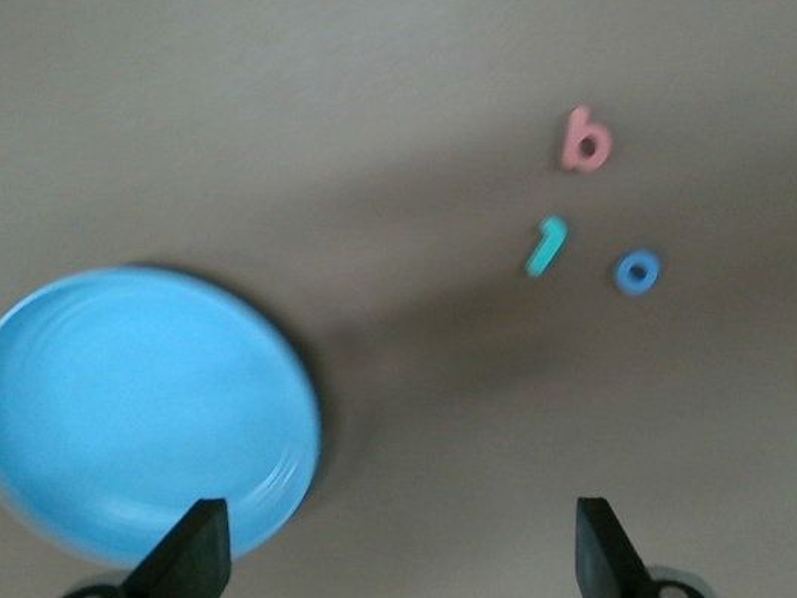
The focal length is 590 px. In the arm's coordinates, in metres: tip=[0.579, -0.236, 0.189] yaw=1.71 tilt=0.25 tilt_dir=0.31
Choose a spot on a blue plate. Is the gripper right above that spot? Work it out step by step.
Blue plate: at (142, 410)
Spot straight below the gripper: (408, 284)
Offset right in the image ≈ -0.163 m
Offset up in the image ≈ -0.071 m
Image right, in the arm's axes = (cos(yaw), sin(yaw)) = (cos(1.71), sin(1.71)) = (-0.139, 0.990)
Image up, in the arm's axes = (-sin(yaw), cos(yaw)) = (-0.990, -0.139)
Move = offset right · image right + offset up · image up = -0.163 · (-0.139, 0.990) + (-0.071) · (-0.990, -0.139) = (0.093, -0.152) m
New position = tip + move = (0.579, -0.236) + (0.093, -0.152) = (0.672, -0.388) m
Length of the move = √(0.093² + (-0.152)²) = 0.178 m
Lined up (within 0.02 m)? 0.178 ≥ 0.02, so no
